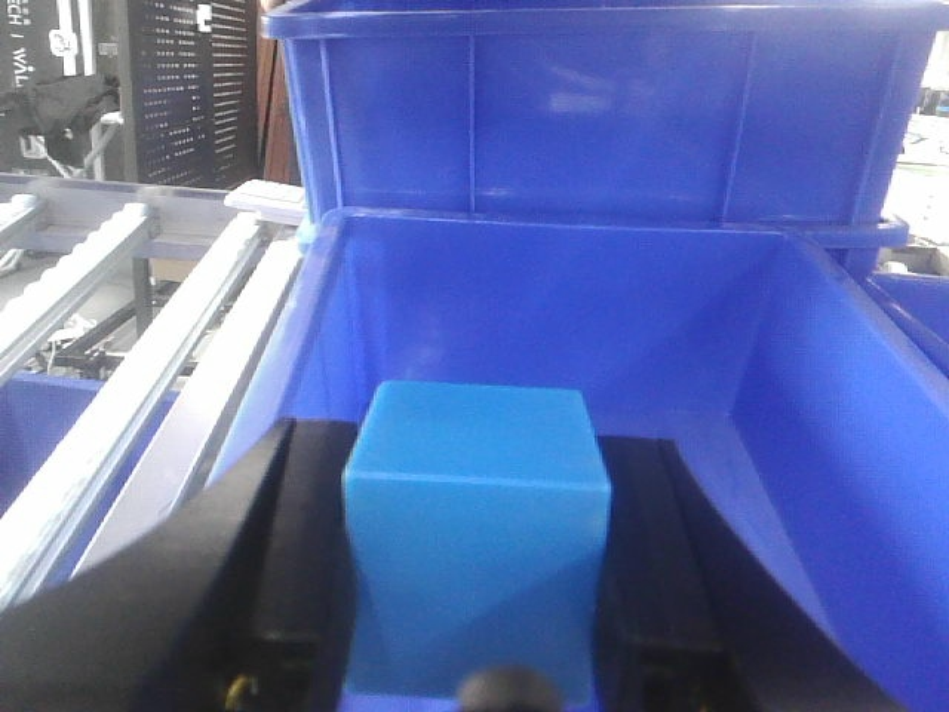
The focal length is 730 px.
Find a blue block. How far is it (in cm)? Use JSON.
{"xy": [475, 542], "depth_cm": 9.7}
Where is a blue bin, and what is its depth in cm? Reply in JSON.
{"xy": [625, 319], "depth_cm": 55.9}
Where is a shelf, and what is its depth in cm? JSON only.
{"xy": [180, 221], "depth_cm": 97.6}
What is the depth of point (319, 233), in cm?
49.6
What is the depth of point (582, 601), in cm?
9.7
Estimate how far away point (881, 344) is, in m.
0.397
